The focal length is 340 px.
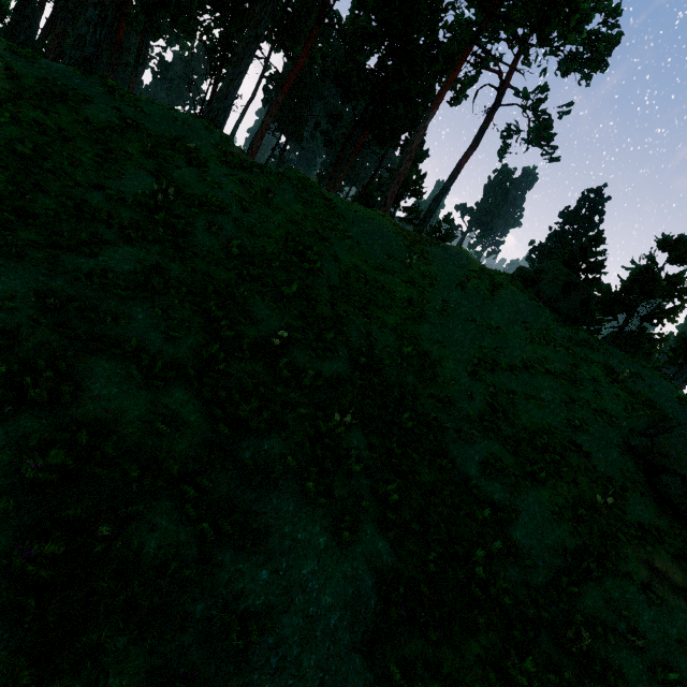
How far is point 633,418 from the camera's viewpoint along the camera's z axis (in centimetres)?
1359

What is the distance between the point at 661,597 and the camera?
867 centimetres

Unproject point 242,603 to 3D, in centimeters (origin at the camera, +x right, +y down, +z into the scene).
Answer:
(-152, 390, 514)

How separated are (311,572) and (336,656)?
1.15 meters

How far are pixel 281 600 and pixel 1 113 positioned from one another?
591 inches

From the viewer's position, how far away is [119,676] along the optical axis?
4.17 meters

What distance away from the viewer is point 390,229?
18.7 meters

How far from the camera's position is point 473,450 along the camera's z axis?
1091cm

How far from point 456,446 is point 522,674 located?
544 centimetres

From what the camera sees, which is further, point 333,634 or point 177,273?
point 177,273

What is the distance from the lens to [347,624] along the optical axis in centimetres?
553

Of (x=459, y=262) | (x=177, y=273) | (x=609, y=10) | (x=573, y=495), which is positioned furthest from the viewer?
(x=609, y=10)

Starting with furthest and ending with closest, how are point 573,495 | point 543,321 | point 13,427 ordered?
point 543,321, point 573,495, point 13,427

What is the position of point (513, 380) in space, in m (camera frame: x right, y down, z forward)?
(6.90, 1.50, 13.93)

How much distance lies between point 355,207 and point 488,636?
17.6 meters

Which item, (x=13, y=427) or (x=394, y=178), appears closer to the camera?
(x=13, y=427)

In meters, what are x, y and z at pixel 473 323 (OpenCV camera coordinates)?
(5.90, -0.90, 15.55)

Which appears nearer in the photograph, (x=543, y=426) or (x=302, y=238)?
(x=543, y=426)

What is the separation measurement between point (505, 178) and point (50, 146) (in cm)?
8804

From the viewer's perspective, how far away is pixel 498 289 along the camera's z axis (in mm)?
17234

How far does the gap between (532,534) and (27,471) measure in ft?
36.6

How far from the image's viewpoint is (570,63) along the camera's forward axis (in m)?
44.8

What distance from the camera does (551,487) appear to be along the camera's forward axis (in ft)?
35.6
